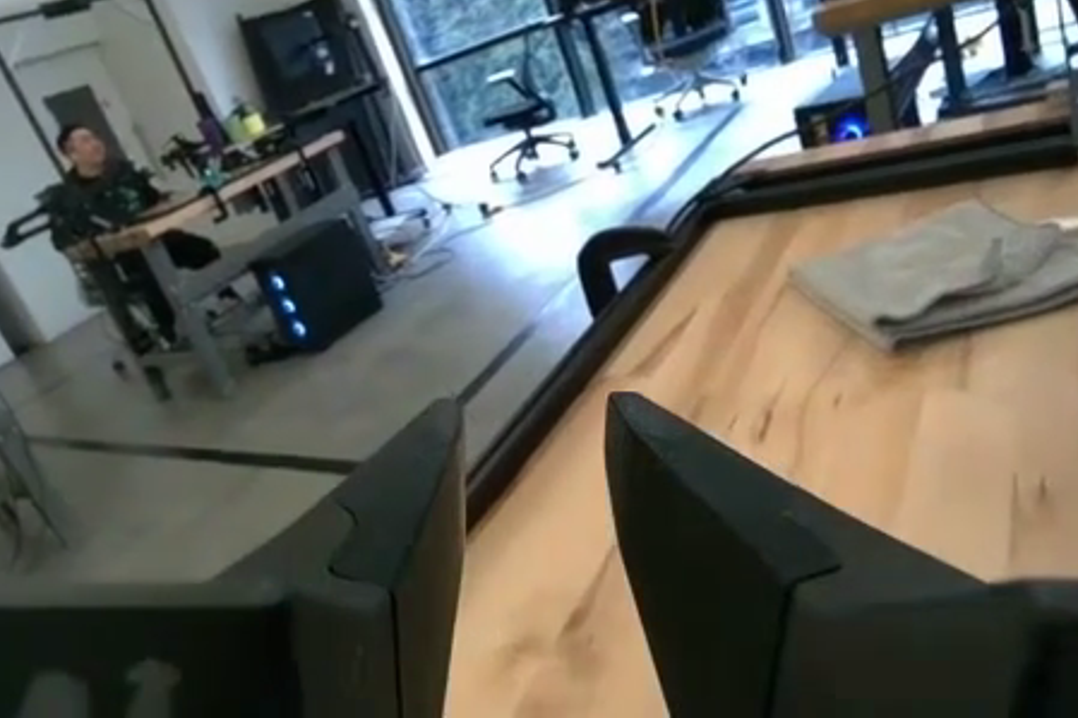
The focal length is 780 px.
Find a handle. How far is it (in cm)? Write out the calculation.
Position in the image: (625, 241)
Endpoints: (583, 287), (647, 228)
Span in pixels = √((647 - 583)² + (287 - 228)²) = 87 px
True span ≈ 8.6 cm
Distance from the camera = focal length × true span / span in pixels = 780 × 8.6 / 87 = 77.1 cm
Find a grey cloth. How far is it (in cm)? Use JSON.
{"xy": [975, 270], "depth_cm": 50.7}
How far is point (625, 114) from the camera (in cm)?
544.3
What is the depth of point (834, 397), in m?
0.469
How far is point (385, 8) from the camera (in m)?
6.023
